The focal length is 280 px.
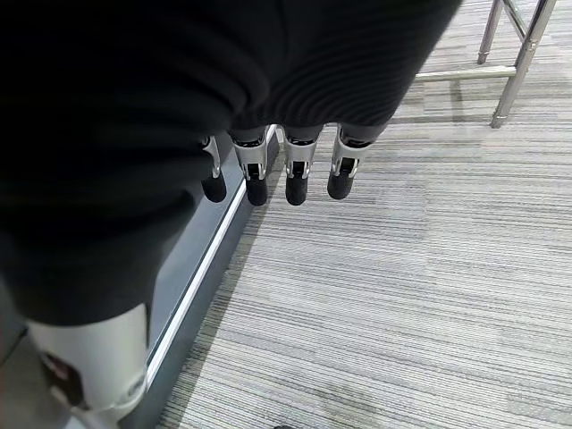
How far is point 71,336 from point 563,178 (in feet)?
2.944

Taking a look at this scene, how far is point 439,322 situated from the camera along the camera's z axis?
52.4 cm

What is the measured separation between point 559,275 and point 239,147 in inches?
26.89

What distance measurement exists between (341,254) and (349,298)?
4.16 inches

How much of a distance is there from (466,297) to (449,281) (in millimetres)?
39

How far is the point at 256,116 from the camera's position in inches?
3.19

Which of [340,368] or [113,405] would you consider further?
[340,368]

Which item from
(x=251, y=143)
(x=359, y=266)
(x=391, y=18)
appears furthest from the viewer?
(x=359, y=266)

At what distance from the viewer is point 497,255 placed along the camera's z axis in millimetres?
564

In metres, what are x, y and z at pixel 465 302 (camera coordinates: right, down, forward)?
(0.366, 0.140, 0.531)

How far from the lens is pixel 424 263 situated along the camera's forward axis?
589mm

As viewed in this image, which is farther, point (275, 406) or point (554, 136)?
point (554, 136)

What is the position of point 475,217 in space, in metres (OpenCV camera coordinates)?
(0.446, -0.024, 0.616)

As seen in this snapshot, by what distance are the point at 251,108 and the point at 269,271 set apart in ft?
2.003

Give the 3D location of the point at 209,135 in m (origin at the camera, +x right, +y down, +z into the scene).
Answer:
(-0.015, -0.022, 0.066)

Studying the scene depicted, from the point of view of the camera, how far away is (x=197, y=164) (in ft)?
0.217

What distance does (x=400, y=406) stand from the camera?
1.553 feet

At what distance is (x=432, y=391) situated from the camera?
18.63 inches

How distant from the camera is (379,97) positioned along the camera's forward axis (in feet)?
0.238

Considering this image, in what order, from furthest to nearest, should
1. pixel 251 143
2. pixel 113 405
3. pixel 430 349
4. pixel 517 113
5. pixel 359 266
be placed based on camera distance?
pixel 517 113
pixel 359 266
pixel 430 349
pixel 251 143
pixel 113 405

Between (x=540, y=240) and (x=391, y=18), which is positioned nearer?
(x=391, y=18)

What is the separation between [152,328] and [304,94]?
511mm

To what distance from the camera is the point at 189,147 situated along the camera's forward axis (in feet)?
0.204
